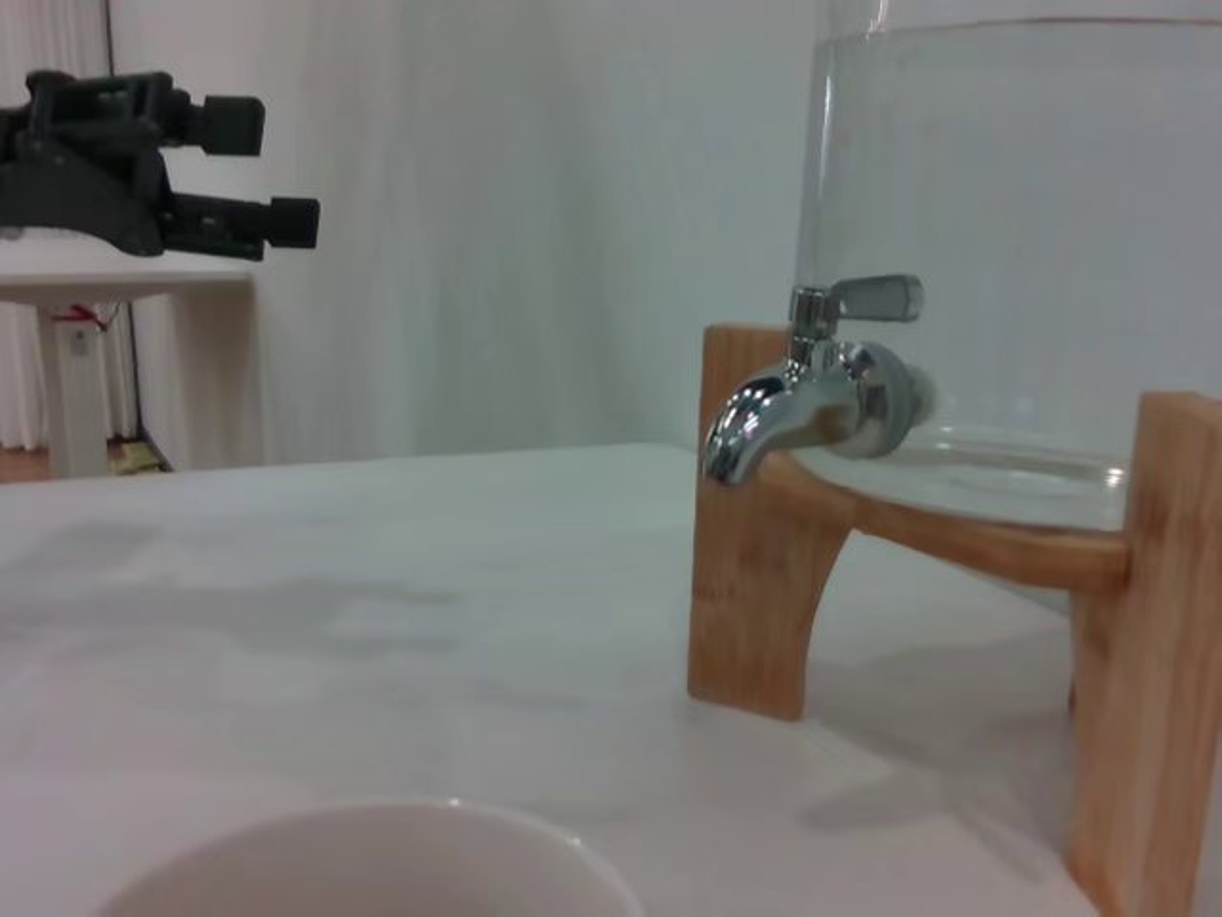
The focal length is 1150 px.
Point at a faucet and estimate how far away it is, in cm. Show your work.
Location: (850, 400)
Opposite edges: (799, 287), (821, 446)
Size in pixels = √((821 - 799)² + (446 - 287)²) = 161 px
Physical size ≈ 4.6 cm
Depth = focal length · physical size / size in pixels = 1150 · 4.6 / 161 = 32.9 cm
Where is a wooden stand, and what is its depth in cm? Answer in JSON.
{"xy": [1142, 583], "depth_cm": 30.0}
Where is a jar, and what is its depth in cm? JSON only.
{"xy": [1016, 153], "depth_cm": 30.5}
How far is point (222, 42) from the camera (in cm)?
228.3
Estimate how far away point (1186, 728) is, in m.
0.292
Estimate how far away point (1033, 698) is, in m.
0.469
